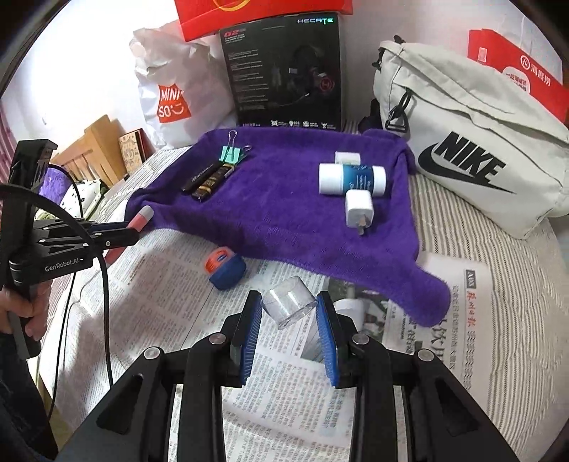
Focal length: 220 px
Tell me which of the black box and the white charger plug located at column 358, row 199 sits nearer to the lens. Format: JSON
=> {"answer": "white charger plug"}
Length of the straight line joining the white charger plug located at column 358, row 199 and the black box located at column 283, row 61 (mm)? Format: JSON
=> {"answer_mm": 280}
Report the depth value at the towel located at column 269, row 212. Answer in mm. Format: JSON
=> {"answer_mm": 245}
